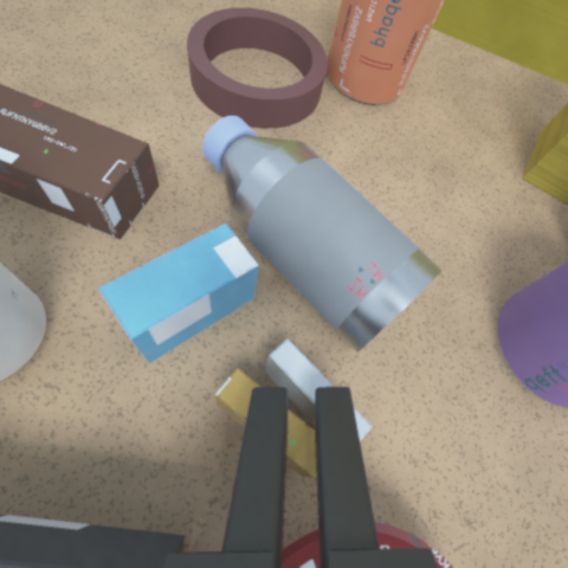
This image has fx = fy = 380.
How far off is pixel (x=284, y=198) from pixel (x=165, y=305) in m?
0.071 m.
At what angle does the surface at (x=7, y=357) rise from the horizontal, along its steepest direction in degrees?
90°.
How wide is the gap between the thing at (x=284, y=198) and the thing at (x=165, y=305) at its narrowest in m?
0.010 m.
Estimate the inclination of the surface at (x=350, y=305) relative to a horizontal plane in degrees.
59°.
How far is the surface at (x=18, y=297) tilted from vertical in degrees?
0°.
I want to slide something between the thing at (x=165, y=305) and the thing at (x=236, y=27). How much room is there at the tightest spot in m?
0.110 m.
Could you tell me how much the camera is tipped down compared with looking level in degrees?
64°.
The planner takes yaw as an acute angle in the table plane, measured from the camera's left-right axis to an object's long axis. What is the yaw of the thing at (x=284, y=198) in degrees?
48°.
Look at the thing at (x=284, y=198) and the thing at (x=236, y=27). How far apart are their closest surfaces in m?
0.035 m.
